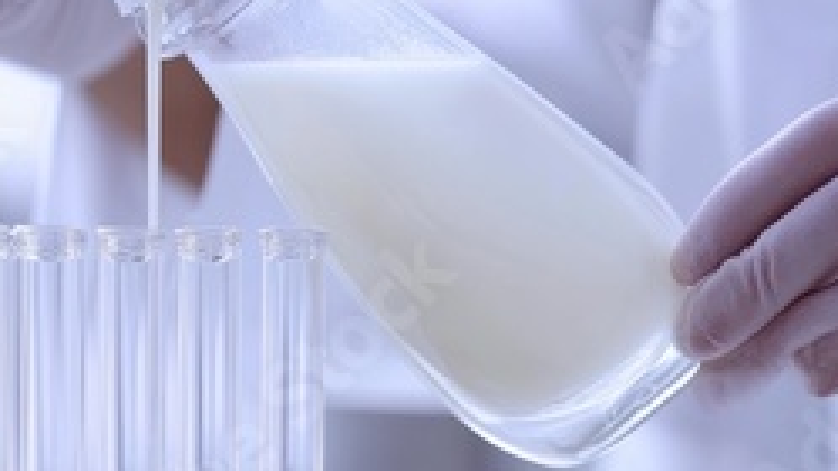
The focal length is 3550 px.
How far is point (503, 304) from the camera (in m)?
0.829
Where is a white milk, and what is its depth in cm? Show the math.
Position in the image: (469, 220)
Endpoints: (203, 62), (647, 351)
Span in the image = √((647 − 203)² + (351 − 62)²) = 530 px
Actual span ≈ 12.4 cm
Depth = focal length × actual span ÷ span in the image = 3550 × 12.4 ÷ 530 = 83.1 cm
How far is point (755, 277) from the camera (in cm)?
87.6
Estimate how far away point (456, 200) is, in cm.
83.0
